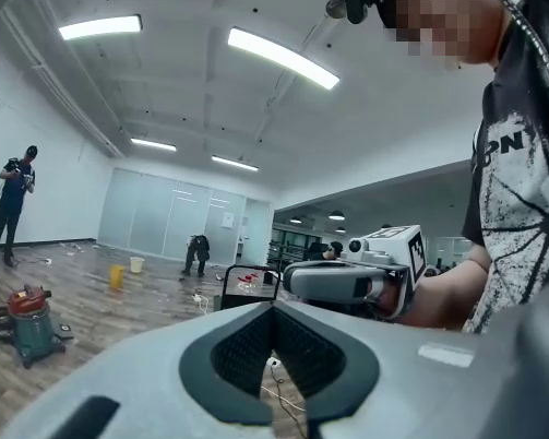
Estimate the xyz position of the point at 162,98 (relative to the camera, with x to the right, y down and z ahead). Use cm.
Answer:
(-263.2, -287.7, 291.3)

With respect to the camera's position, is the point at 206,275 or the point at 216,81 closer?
the point at 216,81

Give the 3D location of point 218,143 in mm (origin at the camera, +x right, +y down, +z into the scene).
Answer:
(-1678, -2317, 4605)

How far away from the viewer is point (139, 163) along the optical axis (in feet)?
13.669

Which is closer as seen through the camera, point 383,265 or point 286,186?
point 383,265

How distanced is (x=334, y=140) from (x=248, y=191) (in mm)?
3236

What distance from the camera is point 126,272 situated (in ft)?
7.876

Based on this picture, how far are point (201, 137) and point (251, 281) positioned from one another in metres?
4.570

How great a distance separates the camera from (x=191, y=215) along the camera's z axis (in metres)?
4.784

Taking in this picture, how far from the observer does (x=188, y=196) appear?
4.787 m

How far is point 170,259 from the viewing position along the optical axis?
4398 millimetres

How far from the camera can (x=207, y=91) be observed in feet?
9.194

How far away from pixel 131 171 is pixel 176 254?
3020 mm

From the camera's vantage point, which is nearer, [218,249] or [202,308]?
[202,308]

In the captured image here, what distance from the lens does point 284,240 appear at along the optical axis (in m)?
6.094

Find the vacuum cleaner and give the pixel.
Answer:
(27, 323)

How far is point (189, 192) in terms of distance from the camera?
4.803 m

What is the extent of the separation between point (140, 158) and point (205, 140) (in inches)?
88.52
